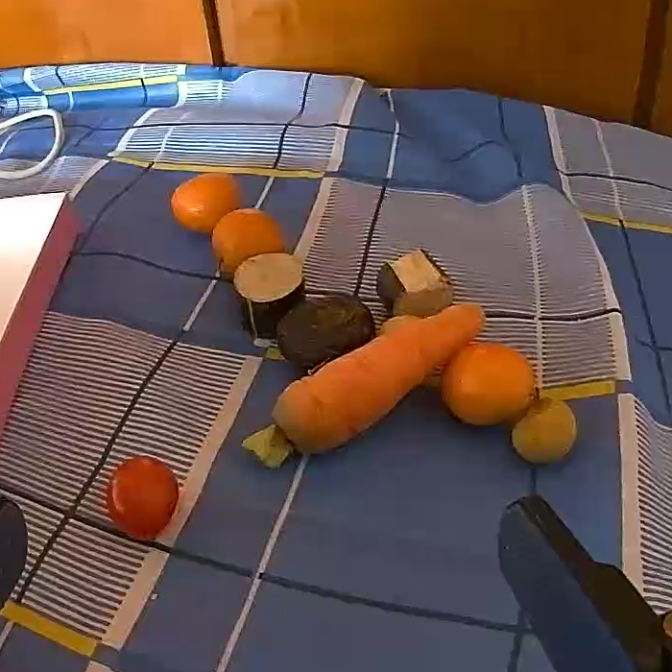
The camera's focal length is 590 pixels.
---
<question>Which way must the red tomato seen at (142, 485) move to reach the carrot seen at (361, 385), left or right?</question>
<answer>right</answer>
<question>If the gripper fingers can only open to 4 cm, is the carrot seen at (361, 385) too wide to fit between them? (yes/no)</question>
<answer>no</answer>
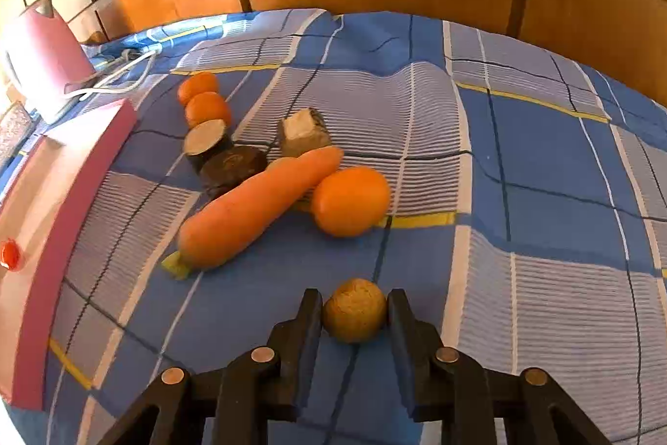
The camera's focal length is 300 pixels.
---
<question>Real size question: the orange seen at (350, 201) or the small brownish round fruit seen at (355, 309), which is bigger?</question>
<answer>the orange</answer>
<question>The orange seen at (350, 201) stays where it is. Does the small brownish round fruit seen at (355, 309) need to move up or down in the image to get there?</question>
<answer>up</answer>
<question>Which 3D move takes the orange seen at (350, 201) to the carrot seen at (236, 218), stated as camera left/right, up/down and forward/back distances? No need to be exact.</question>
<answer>6 cm to the left, 1 cm down and 0 cm back</answer>
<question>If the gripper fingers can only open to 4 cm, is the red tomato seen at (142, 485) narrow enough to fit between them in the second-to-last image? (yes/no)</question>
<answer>yes</answer>
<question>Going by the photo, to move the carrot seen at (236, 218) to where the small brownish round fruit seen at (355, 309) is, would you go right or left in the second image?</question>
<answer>right</answer>
